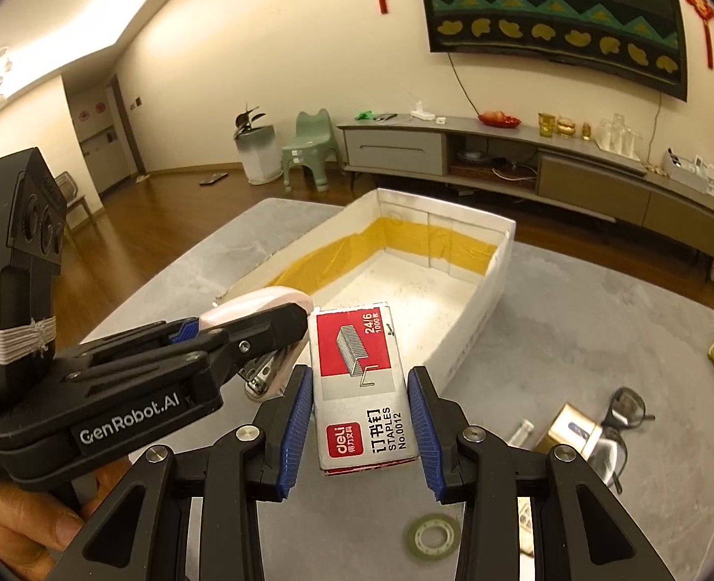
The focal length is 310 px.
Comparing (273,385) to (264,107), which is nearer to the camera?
(273,385)

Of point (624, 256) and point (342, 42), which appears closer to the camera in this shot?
point (624, 256)

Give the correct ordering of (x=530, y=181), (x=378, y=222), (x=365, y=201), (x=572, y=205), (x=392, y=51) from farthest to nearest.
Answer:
(x=392, y=51)
(x=530, y=181)
(x=572, y=205)
(x=378, y=222)
(x=365, y=201)

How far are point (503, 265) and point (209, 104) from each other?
10.902 feet

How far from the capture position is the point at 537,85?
1170 millimetres

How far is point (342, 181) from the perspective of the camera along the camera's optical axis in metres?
2.117

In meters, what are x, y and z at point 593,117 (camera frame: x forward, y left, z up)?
(1.086, -1.234, 0.910)

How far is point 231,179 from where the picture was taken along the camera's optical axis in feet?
8.821

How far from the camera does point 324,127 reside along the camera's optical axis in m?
1.935

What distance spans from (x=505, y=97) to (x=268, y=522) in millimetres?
1901

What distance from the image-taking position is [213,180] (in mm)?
2768

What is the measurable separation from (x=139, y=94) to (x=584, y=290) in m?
5.268

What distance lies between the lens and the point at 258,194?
223.0 cm

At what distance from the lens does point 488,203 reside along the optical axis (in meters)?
1.590

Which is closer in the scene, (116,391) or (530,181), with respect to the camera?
(116,391)

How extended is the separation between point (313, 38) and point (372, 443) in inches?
93.00

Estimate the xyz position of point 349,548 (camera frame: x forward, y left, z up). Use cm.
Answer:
(21.1, 0.7, -23.3)

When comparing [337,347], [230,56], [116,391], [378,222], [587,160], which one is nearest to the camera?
[116,391]

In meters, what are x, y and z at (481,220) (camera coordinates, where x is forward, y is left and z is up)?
(0.386, -0.165, 0.093)

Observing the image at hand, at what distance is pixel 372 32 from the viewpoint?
56.07 inches

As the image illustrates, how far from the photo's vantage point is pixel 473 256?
0.426 m

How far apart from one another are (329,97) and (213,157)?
183.5cm

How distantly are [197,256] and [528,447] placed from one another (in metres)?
0.723
